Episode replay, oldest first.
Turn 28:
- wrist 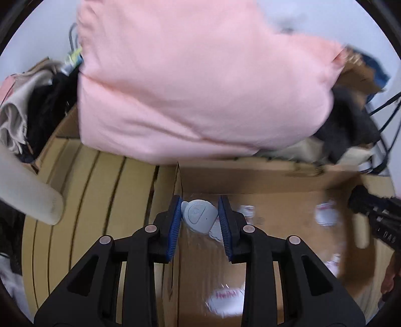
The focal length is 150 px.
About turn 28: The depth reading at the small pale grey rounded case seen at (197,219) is 4.3 in.
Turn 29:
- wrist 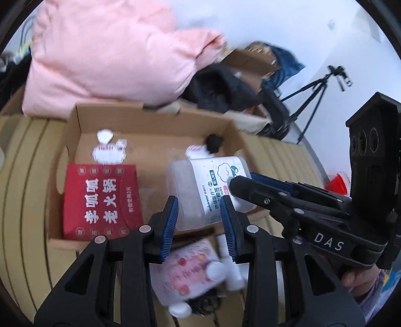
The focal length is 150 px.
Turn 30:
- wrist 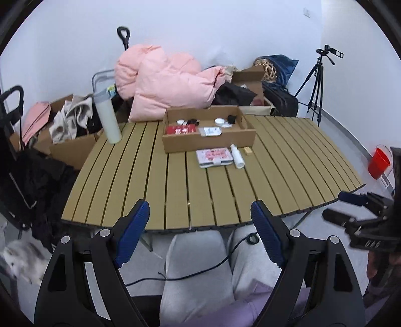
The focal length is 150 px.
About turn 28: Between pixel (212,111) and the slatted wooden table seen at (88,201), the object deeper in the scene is the slatted wooden table seen at (88,201).
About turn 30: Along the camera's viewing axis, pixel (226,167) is 17.8 in out.
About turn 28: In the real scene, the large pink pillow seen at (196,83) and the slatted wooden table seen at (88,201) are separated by 8.5 in, point to point.
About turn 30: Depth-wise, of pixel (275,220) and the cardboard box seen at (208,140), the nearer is pixel (275,220).
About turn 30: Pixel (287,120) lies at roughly 27.3 in from the camera.
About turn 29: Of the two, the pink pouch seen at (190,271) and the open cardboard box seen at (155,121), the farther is the open cardboard box.
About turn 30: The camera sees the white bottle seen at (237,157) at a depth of 17.7 in.
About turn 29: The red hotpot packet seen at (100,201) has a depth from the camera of 6.1 in.
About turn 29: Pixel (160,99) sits 11.2 in from the camera.
